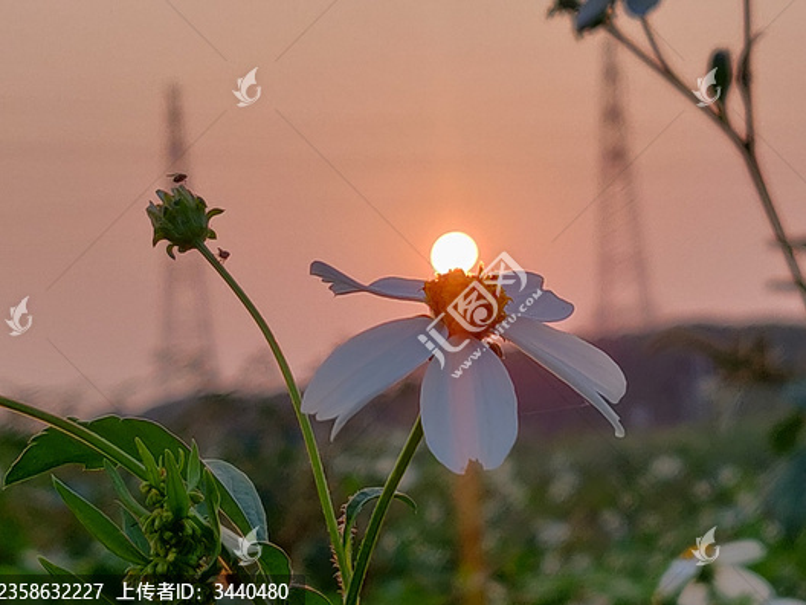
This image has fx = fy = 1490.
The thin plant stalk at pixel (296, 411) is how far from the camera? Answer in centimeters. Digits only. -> 15.4
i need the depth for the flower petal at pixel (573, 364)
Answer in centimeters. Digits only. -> 16.9
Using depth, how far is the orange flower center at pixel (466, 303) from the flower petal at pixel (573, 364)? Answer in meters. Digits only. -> 0.014
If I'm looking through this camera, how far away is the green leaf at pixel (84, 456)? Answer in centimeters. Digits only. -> 15.5
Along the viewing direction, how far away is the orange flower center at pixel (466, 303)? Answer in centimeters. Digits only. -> 16.9
